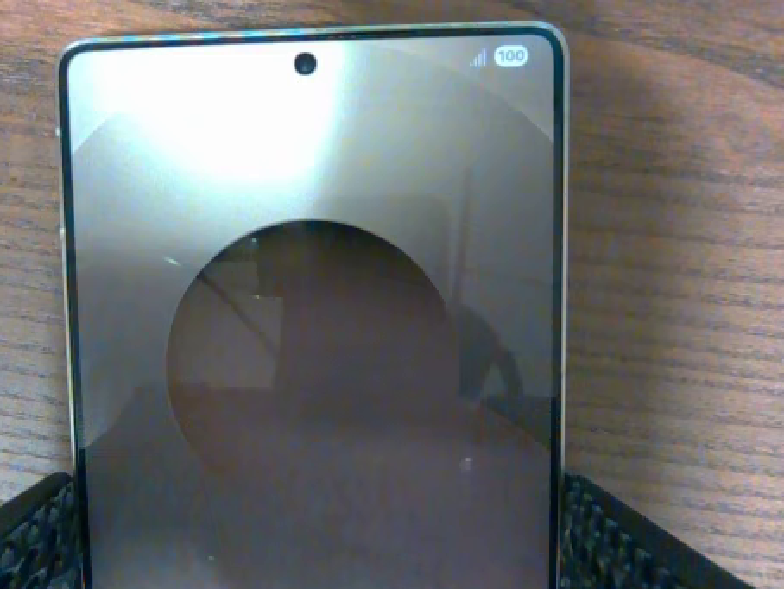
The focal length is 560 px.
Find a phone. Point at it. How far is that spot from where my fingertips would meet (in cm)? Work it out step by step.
Where the fingertips would meet: pixel (313, 510), depth ≈ 9.5 cm
Phone: pixel (316, 171), depth ≈ 8.5 cm
Forward = object depth - fingertip depth = 8.5 - 9.5 = -1.0 cm
Right of the fingertips ≈ 0.1 cm
Down from the fingertips ≈ -5.5 cm
Straight-line distance = √(forward² + right² + down²) = √((-1.0)² + 0.1² + (-5.5)²) = 5.6 cm
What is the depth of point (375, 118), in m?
0.08
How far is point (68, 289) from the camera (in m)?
0.09
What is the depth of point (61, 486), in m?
0.09
